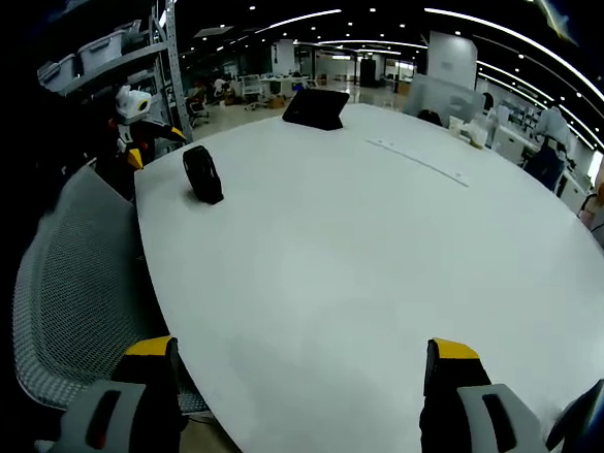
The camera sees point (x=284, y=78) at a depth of three thousand four hundred thirty-eight millimetres.
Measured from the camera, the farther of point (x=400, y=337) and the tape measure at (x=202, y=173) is the tape measure at (x=202, y=173).
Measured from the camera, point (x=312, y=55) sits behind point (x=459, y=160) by four thousand thirty-seven millimetres.
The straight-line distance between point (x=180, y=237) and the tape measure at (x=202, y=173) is one hundred seventeen millimetres.
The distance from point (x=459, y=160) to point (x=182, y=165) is seven hundred eighty-nine millimetres.
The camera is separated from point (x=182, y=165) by five hundred millimetres.
